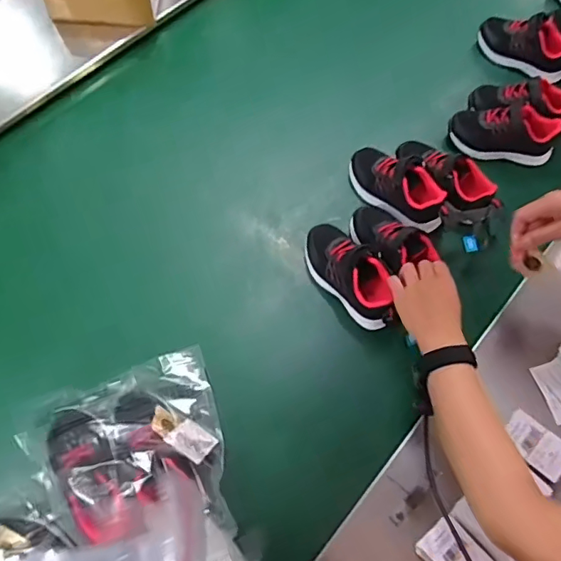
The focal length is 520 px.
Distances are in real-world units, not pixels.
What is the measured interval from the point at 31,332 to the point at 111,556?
56.7 cm

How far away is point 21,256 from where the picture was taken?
940mm

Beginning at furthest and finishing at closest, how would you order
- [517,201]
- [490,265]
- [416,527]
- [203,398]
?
[517,201] > [490,265] > [203,398] > [416,527]

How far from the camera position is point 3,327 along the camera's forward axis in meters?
0.919

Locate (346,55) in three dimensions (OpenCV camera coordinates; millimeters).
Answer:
(132, -445, 1042)

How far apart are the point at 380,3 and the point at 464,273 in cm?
59.4

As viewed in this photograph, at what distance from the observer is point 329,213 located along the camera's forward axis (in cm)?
81.2

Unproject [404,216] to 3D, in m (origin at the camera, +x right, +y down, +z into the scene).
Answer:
(0.189, -0.096, 0.782)

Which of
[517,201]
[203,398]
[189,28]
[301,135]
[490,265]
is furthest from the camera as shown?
[301,135]

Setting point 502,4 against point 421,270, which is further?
point 502,4

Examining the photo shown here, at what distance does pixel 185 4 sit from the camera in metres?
0.983

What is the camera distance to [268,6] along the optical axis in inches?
41.34

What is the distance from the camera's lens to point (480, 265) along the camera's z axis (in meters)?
0.780

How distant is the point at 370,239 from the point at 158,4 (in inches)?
23.21

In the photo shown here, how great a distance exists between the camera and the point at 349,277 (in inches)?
27.06

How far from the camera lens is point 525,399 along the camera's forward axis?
77.1cm

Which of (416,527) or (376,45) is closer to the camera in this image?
(416,527)

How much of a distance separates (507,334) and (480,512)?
390 millimetres

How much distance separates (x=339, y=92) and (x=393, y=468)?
0.749m

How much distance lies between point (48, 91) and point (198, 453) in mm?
677

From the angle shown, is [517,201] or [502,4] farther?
[502,4]

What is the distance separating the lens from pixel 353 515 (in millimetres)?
590

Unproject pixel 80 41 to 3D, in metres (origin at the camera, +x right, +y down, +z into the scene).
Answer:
(-0.349, -0.416, 0.930)
